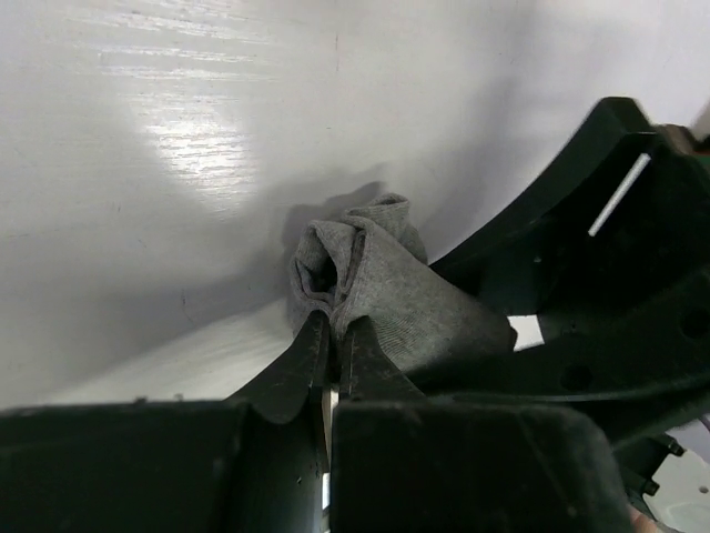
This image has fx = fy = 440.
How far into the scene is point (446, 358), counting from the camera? 15.0 centimeters
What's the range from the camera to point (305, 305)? 14.9 centimeters
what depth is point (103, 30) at 8.7 centimeters
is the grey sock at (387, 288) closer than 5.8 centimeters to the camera No
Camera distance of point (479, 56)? 16.3 centimeters
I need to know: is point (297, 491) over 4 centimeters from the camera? Yes
